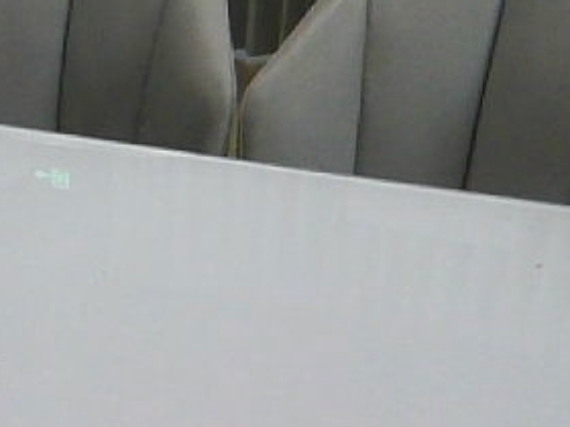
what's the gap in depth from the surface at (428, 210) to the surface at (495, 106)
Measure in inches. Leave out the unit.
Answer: 12.6
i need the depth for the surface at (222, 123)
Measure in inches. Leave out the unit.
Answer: 43.5
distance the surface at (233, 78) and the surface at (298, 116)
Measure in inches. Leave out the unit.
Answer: 3.3
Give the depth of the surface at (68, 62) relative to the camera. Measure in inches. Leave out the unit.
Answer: 48.9
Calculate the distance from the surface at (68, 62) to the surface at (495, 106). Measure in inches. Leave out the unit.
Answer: 20.3
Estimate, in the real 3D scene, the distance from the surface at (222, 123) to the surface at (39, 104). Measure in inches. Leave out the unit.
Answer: 11.1
